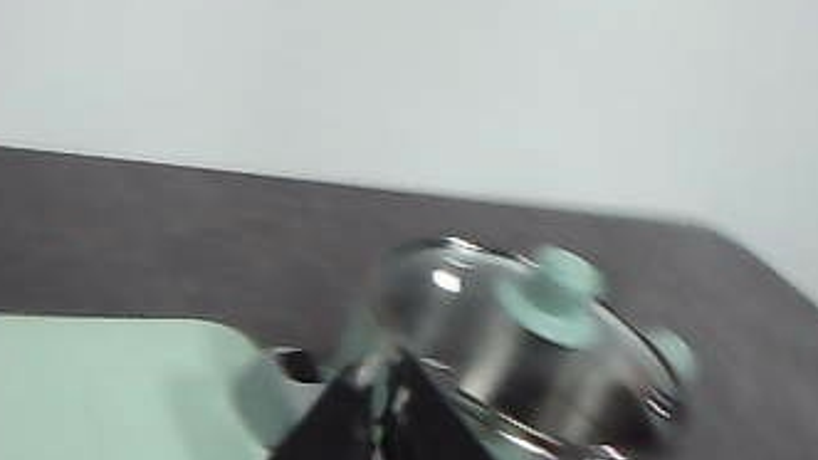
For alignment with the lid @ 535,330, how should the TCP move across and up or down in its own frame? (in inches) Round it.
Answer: 3 in to the right; 7 in down
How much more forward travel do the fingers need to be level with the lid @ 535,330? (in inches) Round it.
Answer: 13 in
